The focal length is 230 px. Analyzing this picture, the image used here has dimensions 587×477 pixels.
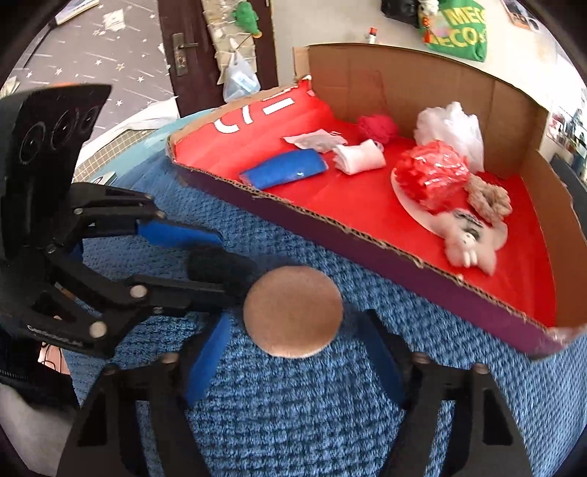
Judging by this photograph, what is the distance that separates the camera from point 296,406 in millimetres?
91

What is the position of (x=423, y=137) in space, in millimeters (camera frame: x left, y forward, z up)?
(-149, 202, 135)

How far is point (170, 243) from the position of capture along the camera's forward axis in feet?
0.441

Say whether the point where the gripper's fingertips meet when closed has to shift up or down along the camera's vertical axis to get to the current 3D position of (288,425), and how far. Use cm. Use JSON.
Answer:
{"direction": "down", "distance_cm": 4.4}

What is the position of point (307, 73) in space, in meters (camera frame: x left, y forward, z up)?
(-0.021, 0.273, 0.290)

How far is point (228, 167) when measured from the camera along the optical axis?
217 millimetres

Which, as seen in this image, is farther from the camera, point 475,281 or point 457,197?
point 457,197

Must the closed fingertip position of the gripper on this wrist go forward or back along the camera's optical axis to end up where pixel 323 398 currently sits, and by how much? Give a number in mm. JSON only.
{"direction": "back", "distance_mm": 37}

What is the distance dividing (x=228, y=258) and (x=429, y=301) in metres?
0.123

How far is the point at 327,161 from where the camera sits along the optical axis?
8.63 inches

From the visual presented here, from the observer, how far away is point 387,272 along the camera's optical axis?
0.119 metres

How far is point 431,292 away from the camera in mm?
104

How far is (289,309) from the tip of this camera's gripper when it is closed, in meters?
0.015

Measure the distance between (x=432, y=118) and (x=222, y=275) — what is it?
0.267 metres

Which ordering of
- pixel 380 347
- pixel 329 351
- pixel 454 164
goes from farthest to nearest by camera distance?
1. pixel 454 164
2. pixel 329 351
3. pixel 380 347

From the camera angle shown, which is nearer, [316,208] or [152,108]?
[316,208]

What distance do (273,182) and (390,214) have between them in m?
0.102

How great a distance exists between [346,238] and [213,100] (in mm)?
1317

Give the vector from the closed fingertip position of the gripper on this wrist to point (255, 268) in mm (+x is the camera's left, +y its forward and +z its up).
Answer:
(26, 16, 27)

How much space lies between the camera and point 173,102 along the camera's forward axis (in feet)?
2.501

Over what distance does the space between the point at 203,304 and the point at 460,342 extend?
0.148 m

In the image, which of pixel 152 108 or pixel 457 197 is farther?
pixel 152 108

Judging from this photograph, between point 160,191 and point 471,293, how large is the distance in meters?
0.290

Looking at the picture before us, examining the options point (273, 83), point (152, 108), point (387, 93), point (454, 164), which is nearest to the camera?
point (454, 164)

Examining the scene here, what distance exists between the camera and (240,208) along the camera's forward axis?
184mm

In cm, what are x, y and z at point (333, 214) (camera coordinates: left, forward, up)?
(-2.9, 16.5, 3.0)

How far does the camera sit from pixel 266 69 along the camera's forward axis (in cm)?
111.6
